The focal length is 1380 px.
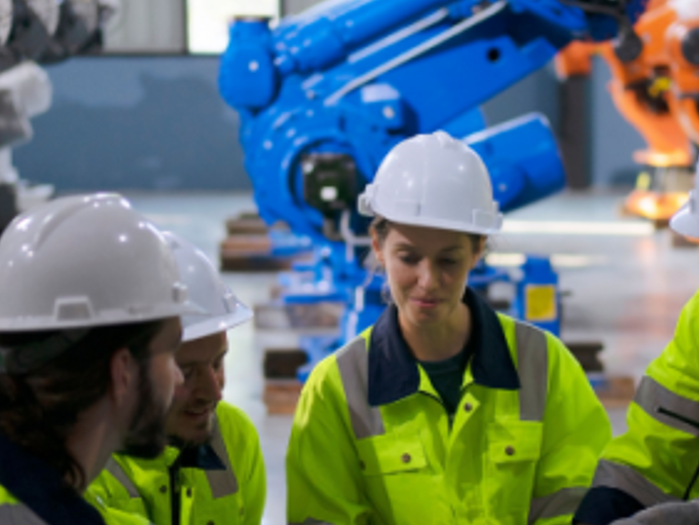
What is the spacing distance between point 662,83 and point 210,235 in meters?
3.93

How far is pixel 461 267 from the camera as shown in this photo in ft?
8.73

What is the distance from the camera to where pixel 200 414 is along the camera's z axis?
7.28 feet

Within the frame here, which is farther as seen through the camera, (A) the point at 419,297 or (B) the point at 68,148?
(B) the point at 68,148

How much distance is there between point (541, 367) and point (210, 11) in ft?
47.6

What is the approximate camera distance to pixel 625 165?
52.7 feet

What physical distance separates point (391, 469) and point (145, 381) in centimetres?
96

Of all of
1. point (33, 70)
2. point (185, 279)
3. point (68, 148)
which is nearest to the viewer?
point (185, 279)

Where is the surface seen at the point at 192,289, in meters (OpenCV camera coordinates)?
(-0.26, 0.04, 2.28)

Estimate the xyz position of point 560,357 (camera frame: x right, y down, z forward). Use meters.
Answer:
(0.40, 0.18, 2.63)

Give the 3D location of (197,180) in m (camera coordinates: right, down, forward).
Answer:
(-1.75, -0.95, 16.15)

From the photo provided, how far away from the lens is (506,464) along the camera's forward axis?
8.29 ft

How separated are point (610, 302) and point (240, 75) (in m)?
2.95

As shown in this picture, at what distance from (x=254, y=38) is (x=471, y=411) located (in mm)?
4104

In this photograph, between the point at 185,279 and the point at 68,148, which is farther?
the point at 68,148

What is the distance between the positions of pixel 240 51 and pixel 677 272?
4095mm

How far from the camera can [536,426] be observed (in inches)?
100

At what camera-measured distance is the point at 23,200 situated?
39.9 feet

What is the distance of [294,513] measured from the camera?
2513 millimetres

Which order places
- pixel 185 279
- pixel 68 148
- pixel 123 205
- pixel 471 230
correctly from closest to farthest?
pixel 123 205 → pixel 185 279 → pixel 471 230 → pixel 68 148

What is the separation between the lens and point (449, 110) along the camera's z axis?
246 inches

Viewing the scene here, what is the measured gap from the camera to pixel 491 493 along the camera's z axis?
2.51m

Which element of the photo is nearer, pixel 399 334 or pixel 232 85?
pixel 399 334
